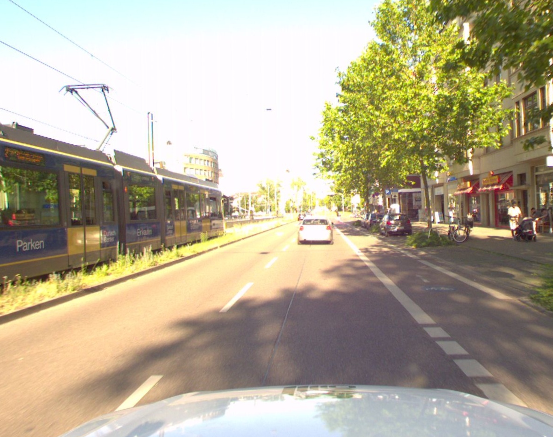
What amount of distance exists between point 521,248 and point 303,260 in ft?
26.4

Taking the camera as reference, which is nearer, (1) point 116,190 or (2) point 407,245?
(1) point 116,190

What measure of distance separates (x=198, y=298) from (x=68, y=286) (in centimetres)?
249

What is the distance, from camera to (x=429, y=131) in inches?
709

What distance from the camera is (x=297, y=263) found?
1460 cm

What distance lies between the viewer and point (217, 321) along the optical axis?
273 inches

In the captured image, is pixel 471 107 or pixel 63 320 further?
pixel 471 107

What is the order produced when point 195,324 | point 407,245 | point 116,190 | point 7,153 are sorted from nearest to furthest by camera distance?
1. point 195,324
2. point 7,153
3. point 116,190
4. point 407,245

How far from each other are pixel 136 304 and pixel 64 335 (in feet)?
7.06

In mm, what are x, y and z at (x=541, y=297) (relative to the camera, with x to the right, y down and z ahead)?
(4293, 1260, 6969)

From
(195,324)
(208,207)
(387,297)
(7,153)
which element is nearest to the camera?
(195,324)

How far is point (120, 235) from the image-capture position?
1372 centimetres

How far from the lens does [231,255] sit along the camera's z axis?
18.1 m

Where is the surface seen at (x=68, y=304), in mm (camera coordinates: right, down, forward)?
(-3636, 1515, 8432)

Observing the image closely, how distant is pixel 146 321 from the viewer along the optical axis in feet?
23.0

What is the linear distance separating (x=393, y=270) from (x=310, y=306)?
207 inches

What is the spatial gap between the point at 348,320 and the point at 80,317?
4.17m

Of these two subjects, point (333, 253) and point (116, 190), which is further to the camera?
point (333, 253)

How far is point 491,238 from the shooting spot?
21.1 meters

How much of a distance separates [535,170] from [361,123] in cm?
1044

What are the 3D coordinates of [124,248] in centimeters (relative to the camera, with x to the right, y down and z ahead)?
(-437, 87, 1367)

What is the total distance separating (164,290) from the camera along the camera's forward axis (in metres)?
9.74

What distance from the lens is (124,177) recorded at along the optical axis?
14.2 m
